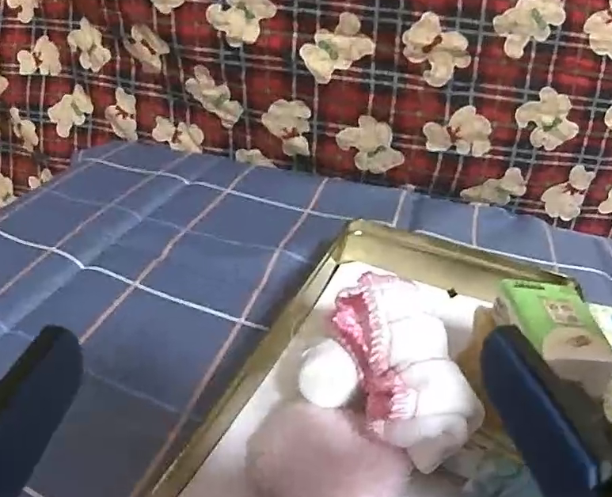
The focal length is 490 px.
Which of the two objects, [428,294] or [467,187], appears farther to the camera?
[467,187]

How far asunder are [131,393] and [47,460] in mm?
69

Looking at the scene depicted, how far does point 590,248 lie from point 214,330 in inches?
16.62

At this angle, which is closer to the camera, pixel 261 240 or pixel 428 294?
pixel 428 294

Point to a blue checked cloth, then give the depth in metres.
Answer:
(150, 252), 0.398 metres

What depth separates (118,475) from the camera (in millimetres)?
225

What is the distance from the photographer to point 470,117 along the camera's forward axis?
48.1 centimetres

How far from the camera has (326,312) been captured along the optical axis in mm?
349

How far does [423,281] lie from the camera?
392 mm

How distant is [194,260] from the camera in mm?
400

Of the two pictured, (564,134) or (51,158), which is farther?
(51,158)

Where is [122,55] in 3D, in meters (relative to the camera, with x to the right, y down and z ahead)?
(-0.235, -0.244, 0.552)

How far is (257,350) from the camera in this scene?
0.856 feet

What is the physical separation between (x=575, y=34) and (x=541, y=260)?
0.236 meters

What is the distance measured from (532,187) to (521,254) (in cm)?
10.3

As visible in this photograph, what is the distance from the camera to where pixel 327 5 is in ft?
1.457

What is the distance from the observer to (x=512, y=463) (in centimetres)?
21.3

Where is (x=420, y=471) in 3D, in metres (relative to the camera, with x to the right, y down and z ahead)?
(0.063, 0.123, 0.240)
